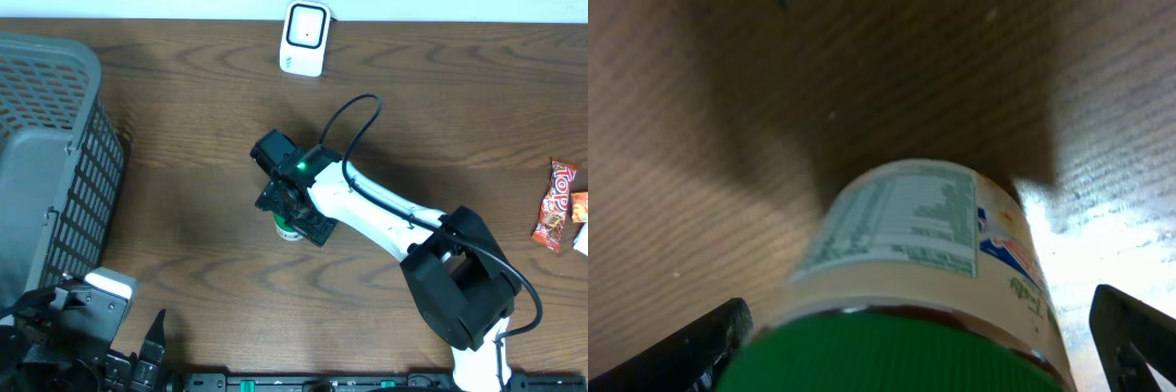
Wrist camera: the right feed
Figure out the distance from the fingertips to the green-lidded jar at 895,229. 3.8 cm.
